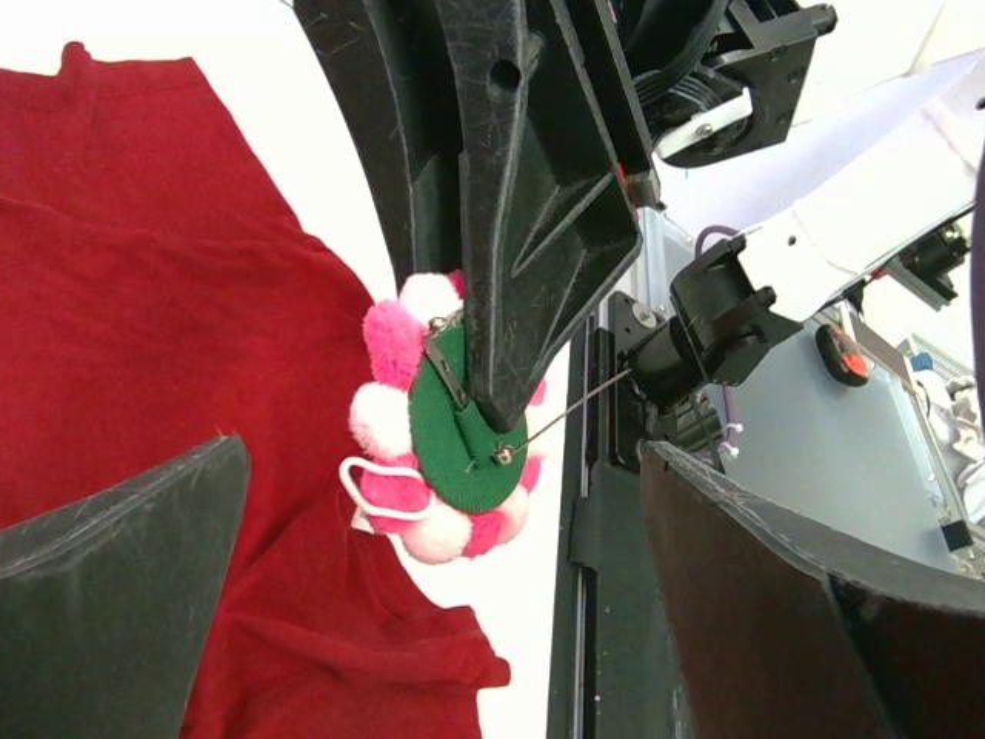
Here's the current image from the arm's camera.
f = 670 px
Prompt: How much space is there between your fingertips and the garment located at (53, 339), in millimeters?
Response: 277 mm

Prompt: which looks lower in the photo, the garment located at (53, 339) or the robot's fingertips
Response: the robot's fingertips

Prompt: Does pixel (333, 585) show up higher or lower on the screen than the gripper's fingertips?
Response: lower

